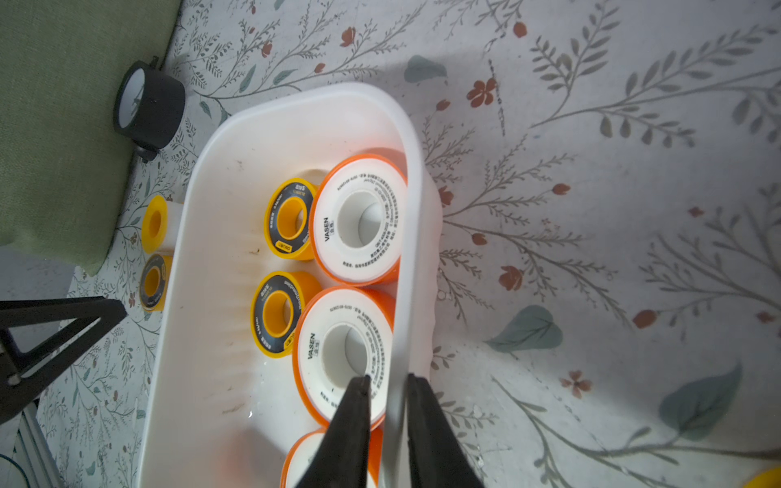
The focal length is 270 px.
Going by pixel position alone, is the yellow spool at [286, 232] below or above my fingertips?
above
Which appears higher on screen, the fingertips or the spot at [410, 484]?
the fingertips
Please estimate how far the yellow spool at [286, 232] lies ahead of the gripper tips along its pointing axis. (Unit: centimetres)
10.6 centimetres
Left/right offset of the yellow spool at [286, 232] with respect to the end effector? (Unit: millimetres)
left 70 millimetres
